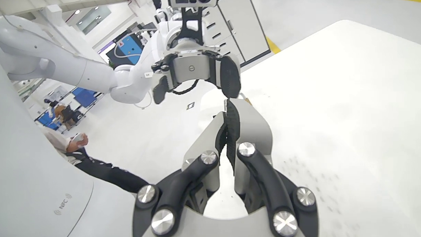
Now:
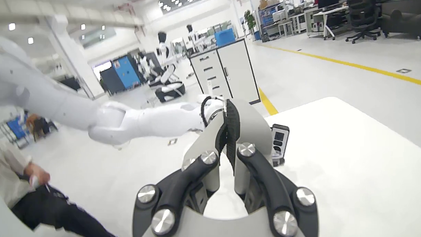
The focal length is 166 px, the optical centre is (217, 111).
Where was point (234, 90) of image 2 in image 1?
[241, 44]
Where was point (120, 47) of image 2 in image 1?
[119, 25]
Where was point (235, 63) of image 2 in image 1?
[239, 15]
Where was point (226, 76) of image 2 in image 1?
[231, 31]
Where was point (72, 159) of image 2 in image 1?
[104, 139]
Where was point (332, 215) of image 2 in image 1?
[341, 119]
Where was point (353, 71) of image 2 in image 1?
[370, 0]
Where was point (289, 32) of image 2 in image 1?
out of view
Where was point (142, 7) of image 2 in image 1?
out of view
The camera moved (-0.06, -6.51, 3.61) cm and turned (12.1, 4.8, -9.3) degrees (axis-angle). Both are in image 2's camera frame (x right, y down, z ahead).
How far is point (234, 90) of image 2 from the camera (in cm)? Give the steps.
In image 1: (241, 44)
Lens distortion: small
Without the rotation = (241, 44) rotated by (-12.1, -4.8, 9.3) degrees = (233, 86)
Disparity in y = 86 − 90 = -4 px, too small to triangulate
Depth ≈ 236.0 cm
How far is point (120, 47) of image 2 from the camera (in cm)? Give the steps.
In image 1: (119, 25)
Lens distortion: too large to triangulate
Depth ≈ 615.5 cm
